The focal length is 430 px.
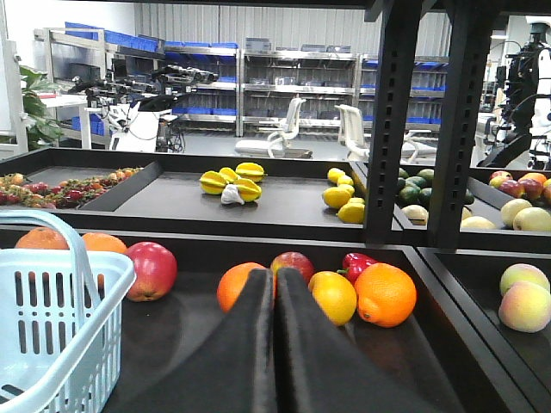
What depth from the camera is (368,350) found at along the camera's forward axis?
0.61 m

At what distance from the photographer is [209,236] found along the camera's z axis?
2.715 ft

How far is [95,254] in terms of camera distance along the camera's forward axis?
51.5 cm

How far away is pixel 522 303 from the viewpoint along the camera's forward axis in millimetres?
654

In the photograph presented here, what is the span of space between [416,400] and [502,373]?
0.51 meters

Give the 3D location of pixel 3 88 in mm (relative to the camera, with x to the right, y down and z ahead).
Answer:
(-923, -356, 1450)

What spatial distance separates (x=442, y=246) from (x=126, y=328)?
58.2 cm

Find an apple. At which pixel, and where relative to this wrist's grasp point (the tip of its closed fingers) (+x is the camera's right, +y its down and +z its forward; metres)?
[151, 269], offset (-0.202, 0.093, 0.566)

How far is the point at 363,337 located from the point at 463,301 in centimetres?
15.6

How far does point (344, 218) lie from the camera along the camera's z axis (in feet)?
3.62

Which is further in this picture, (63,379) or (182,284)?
(182,284)

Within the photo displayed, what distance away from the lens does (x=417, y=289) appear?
70.5 cm

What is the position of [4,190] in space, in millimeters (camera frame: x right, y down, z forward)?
(-773, -8, 1219)

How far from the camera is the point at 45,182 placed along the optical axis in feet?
4.62

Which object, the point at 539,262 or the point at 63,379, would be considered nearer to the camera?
the point at 63,379

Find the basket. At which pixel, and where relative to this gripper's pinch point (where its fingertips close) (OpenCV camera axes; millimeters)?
(52, 292), offset (-274, 91, 403)

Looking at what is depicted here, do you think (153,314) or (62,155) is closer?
(153,314)

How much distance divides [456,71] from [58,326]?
0.73m

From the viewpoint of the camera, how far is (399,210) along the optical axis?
1013mm
